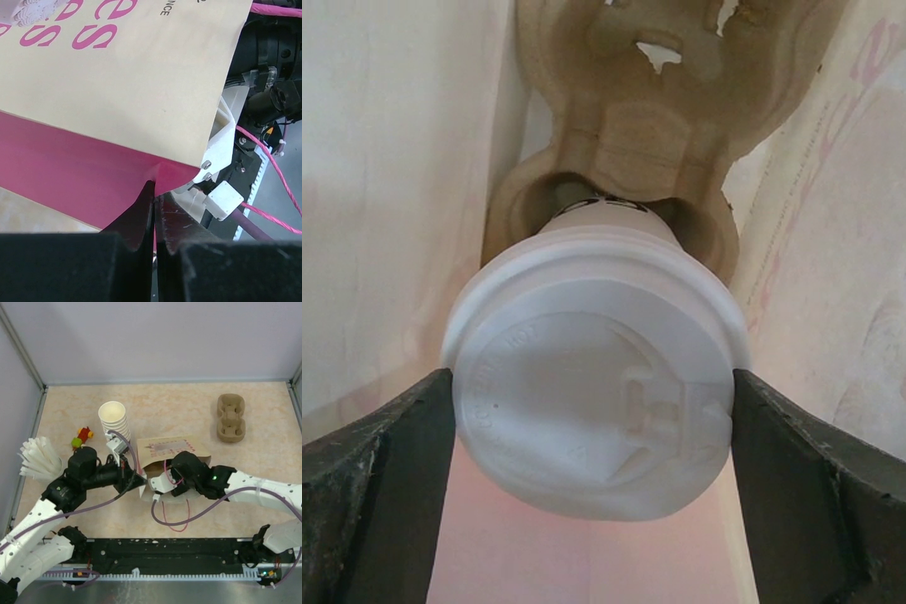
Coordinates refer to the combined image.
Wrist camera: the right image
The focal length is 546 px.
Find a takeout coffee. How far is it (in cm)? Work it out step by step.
Pixel: (590, 403)
Edges: (490, 260), (707, 488)
Apparent size = √((707 − 490)² + (488 − 260)²) = 315 px
Physical size ≈ 7.9 cm
Depth = focal length × physical size / apparent size = 546 × 7.9 / 315 = 13.7 cm
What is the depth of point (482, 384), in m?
0.132
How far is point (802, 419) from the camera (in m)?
0.105
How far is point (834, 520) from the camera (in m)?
0.080
